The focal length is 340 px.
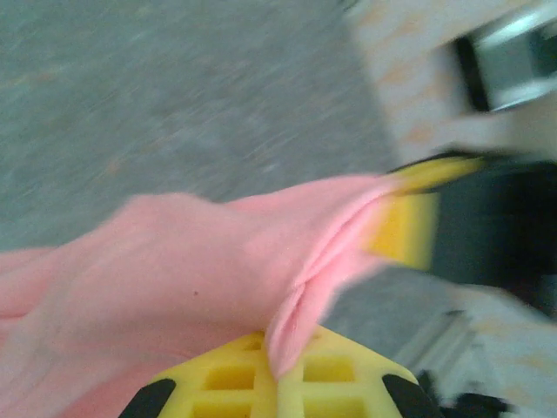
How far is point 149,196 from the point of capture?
34.9 centimetres

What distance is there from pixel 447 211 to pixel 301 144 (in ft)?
1.28

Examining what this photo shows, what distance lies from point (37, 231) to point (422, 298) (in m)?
0.60

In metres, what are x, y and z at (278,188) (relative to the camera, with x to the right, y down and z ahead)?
(0.005, -0.029, 0.465)

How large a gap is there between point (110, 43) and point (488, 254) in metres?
0.40

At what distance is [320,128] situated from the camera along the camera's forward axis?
56.1 cm

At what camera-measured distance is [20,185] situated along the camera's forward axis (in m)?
0.28

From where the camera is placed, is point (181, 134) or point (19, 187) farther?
point (181, 134)

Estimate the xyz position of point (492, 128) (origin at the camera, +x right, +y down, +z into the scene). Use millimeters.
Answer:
(403, -151, 628)

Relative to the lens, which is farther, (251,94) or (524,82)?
(251,94)

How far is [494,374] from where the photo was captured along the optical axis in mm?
708

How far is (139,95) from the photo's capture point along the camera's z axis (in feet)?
1.22

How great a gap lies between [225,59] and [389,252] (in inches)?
15.85

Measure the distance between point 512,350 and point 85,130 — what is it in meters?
0.82

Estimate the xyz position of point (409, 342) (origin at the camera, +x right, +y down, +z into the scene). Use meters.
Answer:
(0.225, 0.221, 0.566)

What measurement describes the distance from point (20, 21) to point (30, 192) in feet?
0.54

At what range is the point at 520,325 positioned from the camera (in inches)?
25.86

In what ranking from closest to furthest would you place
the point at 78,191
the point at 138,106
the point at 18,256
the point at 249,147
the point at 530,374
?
1. the point at 18,256
2. the point at 78,191
3. the point at 138,106
4. the point at 249,147
5. the point at 530,374

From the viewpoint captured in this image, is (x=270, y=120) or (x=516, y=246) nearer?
(x=516, y=246)

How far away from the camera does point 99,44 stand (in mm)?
357

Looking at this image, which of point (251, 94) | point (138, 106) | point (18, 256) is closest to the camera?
point (18, 256)

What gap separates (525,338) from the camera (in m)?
0.66

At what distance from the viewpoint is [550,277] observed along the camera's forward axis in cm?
13.7
